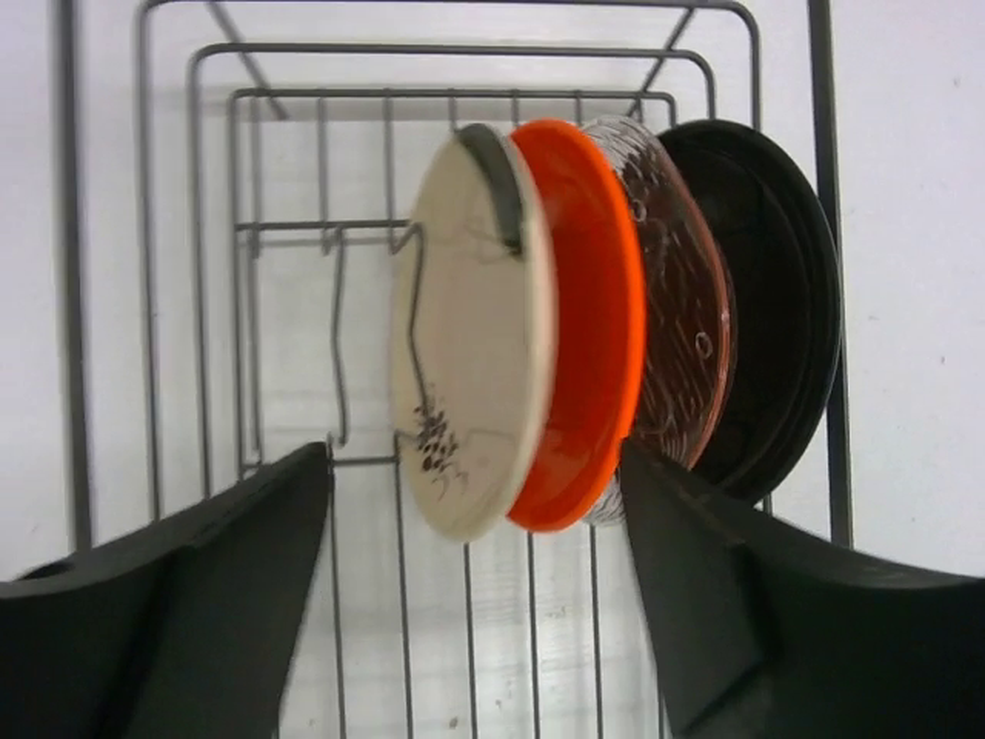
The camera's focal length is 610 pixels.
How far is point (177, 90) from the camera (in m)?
0.29
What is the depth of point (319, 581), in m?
0.30
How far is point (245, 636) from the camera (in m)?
0.10
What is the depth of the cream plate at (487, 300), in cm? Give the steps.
Real size ≈ 13.8 cm
Opposite edges: (474, 125), (474, 538)
Size in the image = 538 - 125 = 413 px
Depth = focal length × real size / size in the image = 610 × 13.8 / 413 = 20.4 cm
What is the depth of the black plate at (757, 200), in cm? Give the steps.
Real size ≈ 11.7 cm
Opposite edges: (741, 125), (778, 483)
Size in the image = √((778 - 741)² + (483 - 125)²) = 360 px
Depth = focal length × real size / size in the image = 610 × 11.7 / 360 = 19.8 cm
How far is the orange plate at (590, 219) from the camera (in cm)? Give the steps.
Real size ≈ 12.3 cm
Opposite edges: (577, 521), (580, 132)
Size in the image = √((580 - 577)² + (521 - 132)²) = 389 px
Depth = focal length × real size / size in the image = 610 × 12.3 / 389 = 19.3 cm
